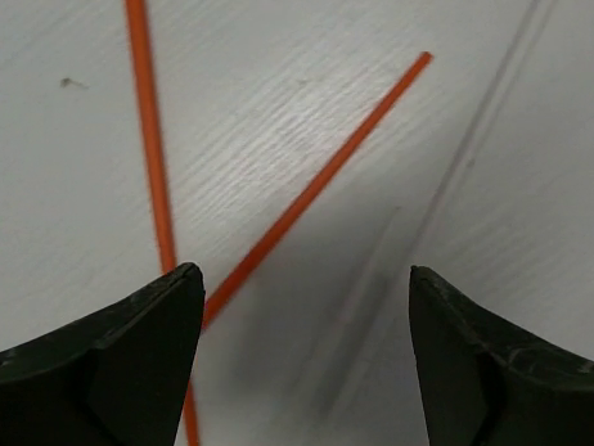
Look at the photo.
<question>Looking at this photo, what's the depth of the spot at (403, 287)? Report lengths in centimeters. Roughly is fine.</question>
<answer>~20 centimeters</answer>
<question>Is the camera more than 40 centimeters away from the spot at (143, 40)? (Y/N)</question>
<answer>N</answer>
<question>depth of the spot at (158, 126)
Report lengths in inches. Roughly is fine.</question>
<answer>~8 inches</answer>
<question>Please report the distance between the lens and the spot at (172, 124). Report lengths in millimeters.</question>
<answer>~198 millimeters</answer>
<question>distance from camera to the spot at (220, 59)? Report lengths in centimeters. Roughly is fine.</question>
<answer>~19 centimeters</answer>
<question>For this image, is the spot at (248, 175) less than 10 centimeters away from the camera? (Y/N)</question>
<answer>N</answer>
